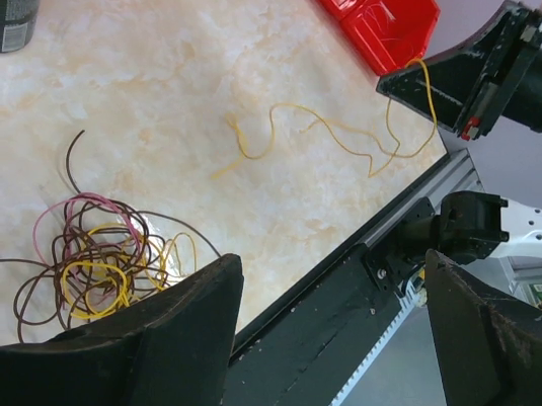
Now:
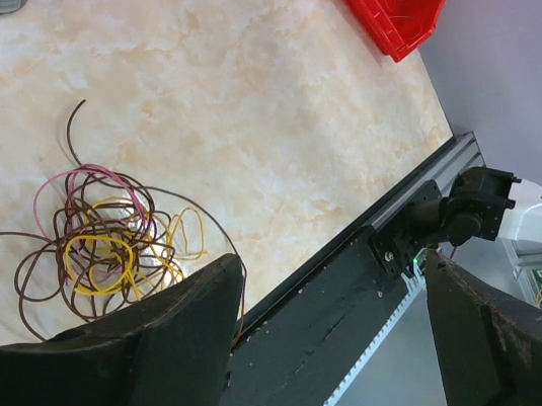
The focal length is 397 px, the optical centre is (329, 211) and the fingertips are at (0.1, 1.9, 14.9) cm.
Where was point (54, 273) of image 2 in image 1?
[52, 297]
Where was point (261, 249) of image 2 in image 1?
[254, 269]
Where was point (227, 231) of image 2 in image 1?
[220, 252]
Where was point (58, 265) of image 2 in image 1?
[55, 290]
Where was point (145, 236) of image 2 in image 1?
[139, 260]
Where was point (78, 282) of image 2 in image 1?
[75, 306]
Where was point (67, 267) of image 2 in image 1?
[64, 292]
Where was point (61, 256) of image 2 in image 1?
[58, 281]
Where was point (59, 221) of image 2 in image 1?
[57, 246]
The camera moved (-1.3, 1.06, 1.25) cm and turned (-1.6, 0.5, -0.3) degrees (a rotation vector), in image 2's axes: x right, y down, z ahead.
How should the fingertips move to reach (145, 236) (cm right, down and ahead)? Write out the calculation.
In image 1: (139, 260)
Lens distortion: small
Corrected for the turn = (139, 260) rotated by (1.6, -0.5, 0.3) degrees = (135, 248)
Shift in y = 248 - 236 = 12 px
Pixels from centre = 248 - 211 = 37 px
Depth = (focal length * move down - pixels from centre * move ahead) / shift = (397 * 1.06 - 37 * 1.25) / 12 = (420.82 - 46.25) / 12 = 374.57 / 12 = 31.2 cm
Right of the camera = (x - centre x) * depth / focal length = (145 - 329) * 31.2 / 397 = -14.5 cm
Down from the camera = (y - centre y) * depth / focal length = (236 - 211) * 31.2 / 397 = 2.0 cm
Offset = (right, down, depth) - fingertips = (-14.5, 2.0, 31.2) - (0.1, 1.9, 14.9) = (-14.6, 0.1, 16.3) cm
Between the fingers? no
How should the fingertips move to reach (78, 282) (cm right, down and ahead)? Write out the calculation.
In image 1: (75, 306)
Lens distortion: small
Corrected for the turn = (75, 306) rotated by (1.6, -0.5, 0.3) degrees = (71, 294)
Shift in y = 294 - 282 = 12 px
Pixels from centre = 294 - 211 = 83 px
Depth = (focal length * move down - pixels from centre * move ahead) / shift = (397 * 1.06 - 83 * 1.25) / 12 = (420.82 - 103.75) / 12 = 317.07 / 12 = 26.4 cm
Right of the camera: about -16.9 cm
Down from the camera: about 4.8 cm
Offset = (right, down, depth) - fingertips = (-16.9, 4.8, 26.4) - (0.1, 1.9, 14.9) = (-17.0, 2.9, 11.5) cm
Between the fingers? no
